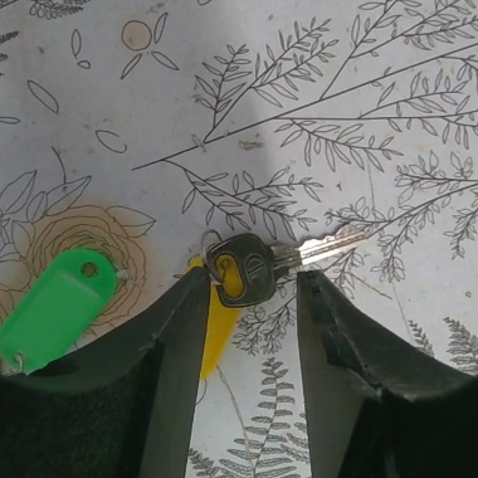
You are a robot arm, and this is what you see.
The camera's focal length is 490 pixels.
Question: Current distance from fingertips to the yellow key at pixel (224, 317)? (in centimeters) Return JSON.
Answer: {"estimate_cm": 2.5}

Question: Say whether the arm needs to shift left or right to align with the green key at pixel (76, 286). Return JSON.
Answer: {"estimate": "left"}

